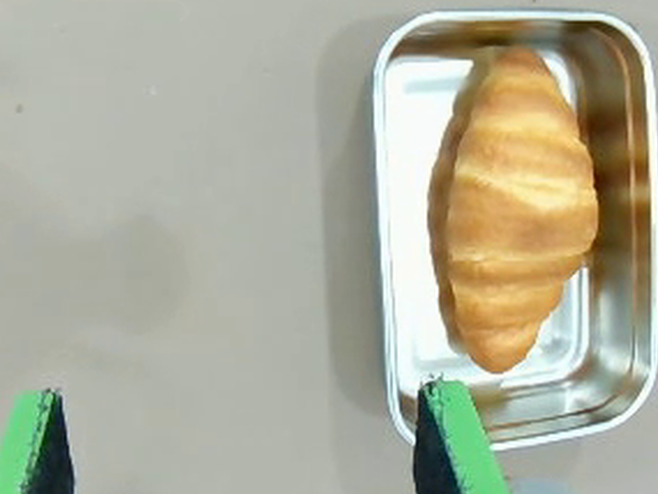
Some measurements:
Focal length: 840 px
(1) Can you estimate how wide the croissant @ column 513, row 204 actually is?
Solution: Close to 3.0 in.
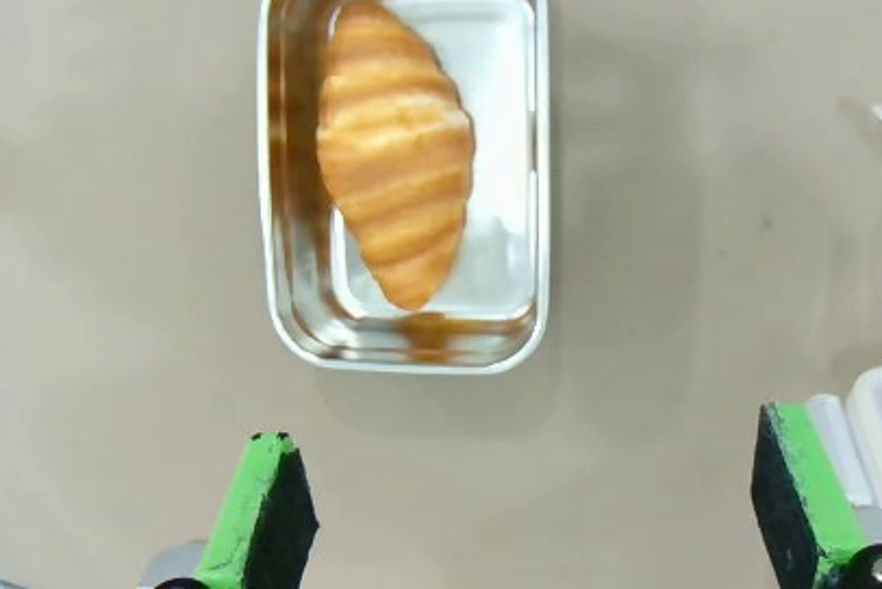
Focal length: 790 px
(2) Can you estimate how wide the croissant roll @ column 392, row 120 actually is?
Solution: Close to 2.8 in.
